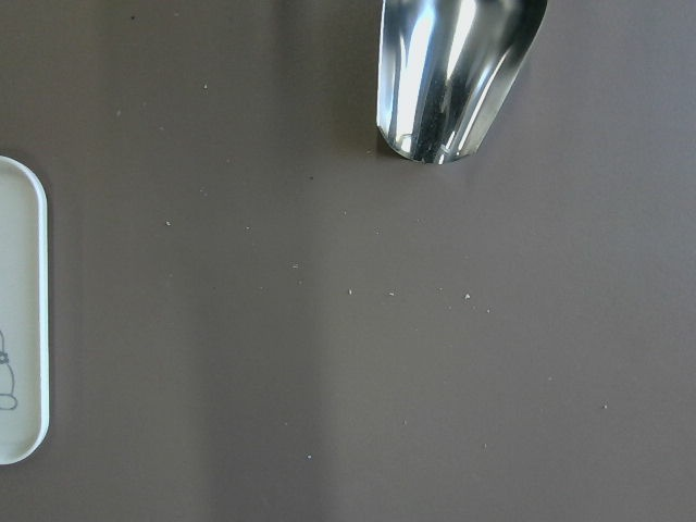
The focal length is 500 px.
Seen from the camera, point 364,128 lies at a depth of 345 mm.
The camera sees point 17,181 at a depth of 358 mm.
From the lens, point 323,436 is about 360 mm away.
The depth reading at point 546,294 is 344 mm.
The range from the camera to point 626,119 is 335 mm.
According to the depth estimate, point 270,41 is 346 mm from the camera.
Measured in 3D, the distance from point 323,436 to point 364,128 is 219 mm.
